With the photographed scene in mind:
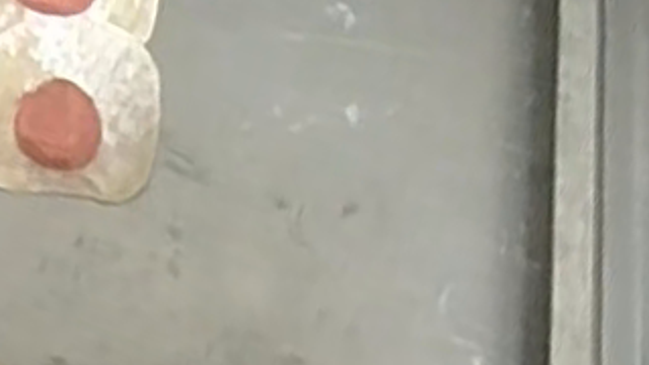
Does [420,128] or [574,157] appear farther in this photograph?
[420,128]

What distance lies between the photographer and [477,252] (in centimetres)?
52.8

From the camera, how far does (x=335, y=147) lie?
540 mm

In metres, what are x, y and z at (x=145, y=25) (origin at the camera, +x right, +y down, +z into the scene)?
(-0.077, -0.068, 0.554)

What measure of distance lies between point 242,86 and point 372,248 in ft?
0.296

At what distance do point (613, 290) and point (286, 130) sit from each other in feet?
0.483

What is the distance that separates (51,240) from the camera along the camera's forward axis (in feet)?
1.675

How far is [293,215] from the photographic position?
527mm

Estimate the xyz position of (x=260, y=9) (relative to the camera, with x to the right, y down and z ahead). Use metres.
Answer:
(-0.028, -0.076, 0.565)

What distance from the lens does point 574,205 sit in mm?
486

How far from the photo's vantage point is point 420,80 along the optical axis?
557mm

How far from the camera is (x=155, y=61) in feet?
1.789

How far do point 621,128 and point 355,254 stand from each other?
0.419 feet

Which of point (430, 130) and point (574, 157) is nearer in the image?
point (574, 157)

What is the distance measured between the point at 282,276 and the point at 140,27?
5.03 inches

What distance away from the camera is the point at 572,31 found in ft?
1.701

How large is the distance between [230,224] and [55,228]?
7.1cm

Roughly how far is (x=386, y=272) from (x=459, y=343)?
0.131ft

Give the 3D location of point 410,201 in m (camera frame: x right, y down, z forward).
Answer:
(0.035, 0.008, 0.532)

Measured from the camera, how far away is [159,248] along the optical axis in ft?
1.690
